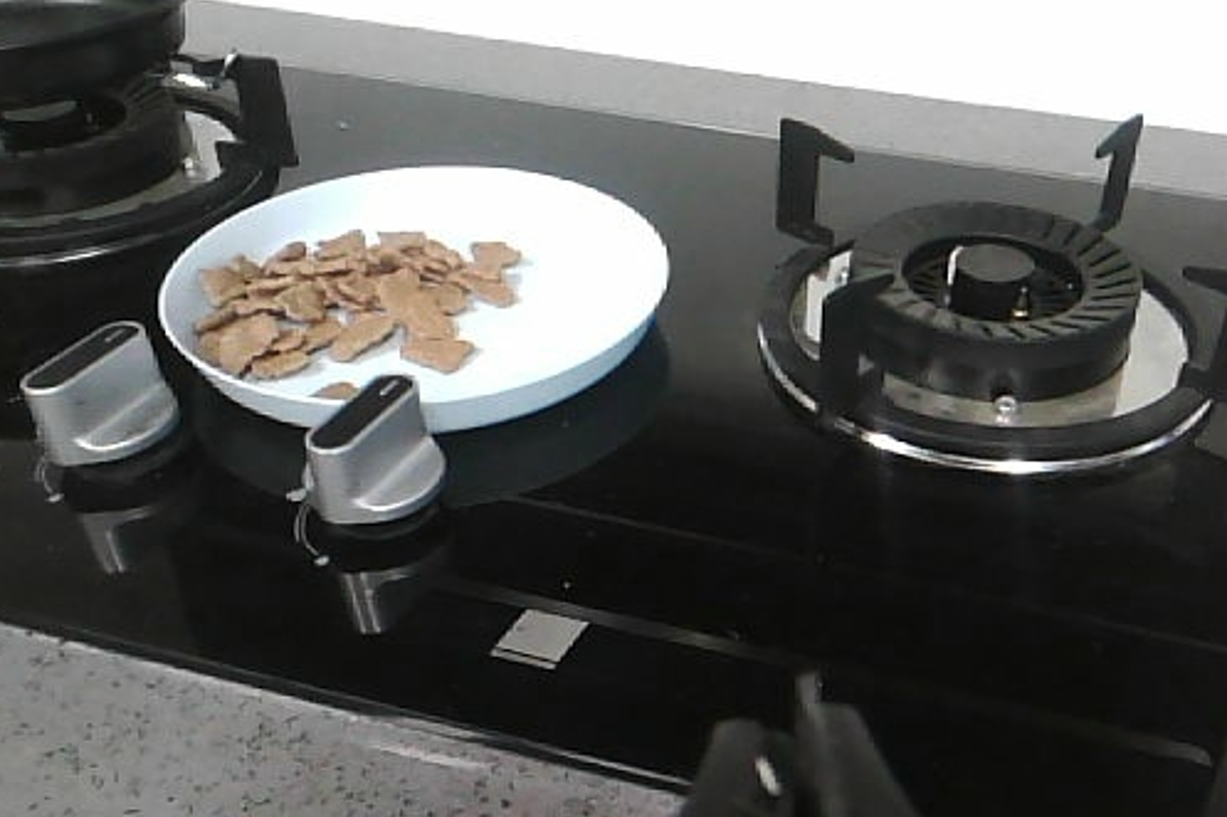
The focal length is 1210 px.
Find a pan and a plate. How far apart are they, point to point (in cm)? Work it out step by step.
Pan: pixel (65, 35), depth ≈ 48.2 cm
Plate: pixel (591, 277), depth ≈ 49.8 cm
Difference across the image ≈ 22.3 cm
Depth difference = 49.8 − 48.2 = 1.6 cm
Total distance = √(difference across the image² + depth difference²) = √(22.3² + 1.6²) = 22.4 cm
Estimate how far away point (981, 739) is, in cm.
32.0
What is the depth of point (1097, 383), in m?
0.442
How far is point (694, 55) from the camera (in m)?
0.735
